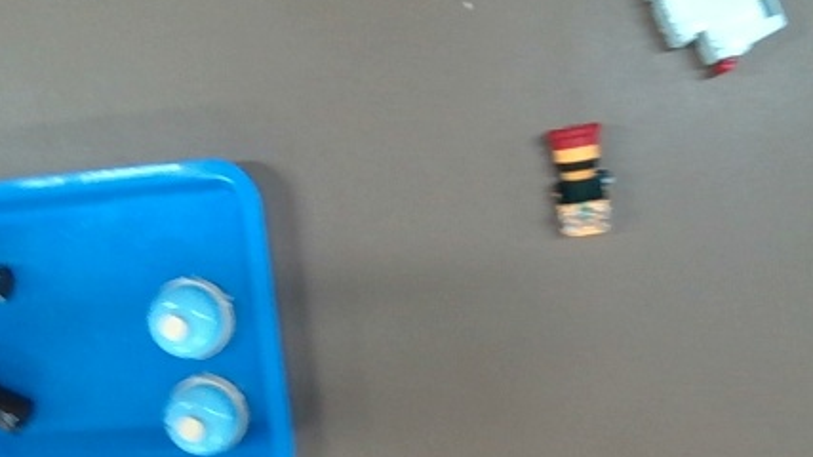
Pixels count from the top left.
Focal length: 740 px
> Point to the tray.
[75, 341]
